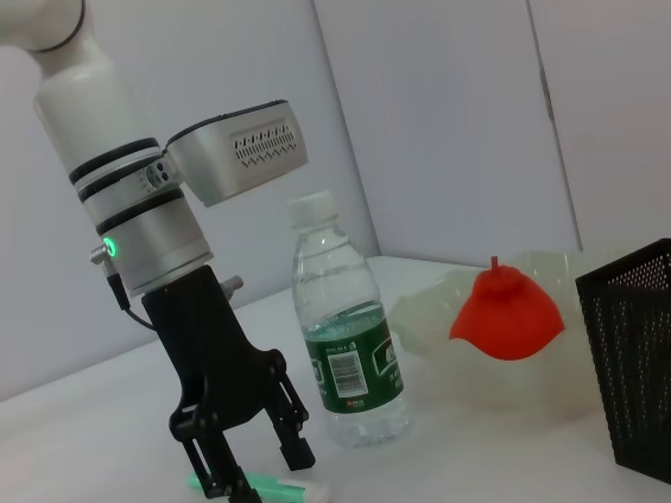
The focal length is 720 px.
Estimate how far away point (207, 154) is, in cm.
39.3
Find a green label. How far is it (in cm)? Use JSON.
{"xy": [355, 367], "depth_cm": 48.1}
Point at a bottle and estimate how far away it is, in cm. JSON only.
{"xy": [336, 295], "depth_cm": 48.0}
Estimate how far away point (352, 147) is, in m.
1.05
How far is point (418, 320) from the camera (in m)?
0.60
